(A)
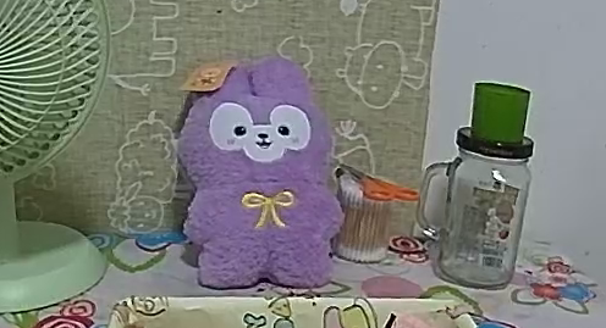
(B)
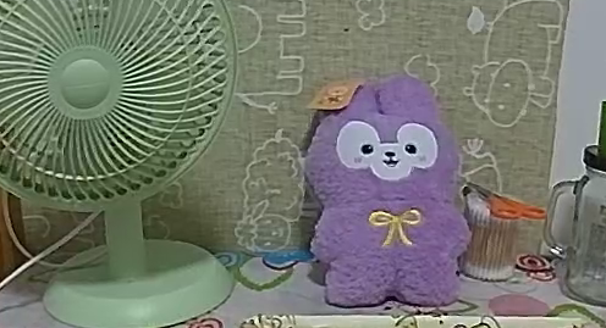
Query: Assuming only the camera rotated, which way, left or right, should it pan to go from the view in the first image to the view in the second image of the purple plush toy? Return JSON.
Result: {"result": "left"}
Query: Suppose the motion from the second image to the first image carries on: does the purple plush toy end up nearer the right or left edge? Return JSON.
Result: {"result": "left"}
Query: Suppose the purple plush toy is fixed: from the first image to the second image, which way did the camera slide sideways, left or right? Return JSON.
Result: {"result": "left"}
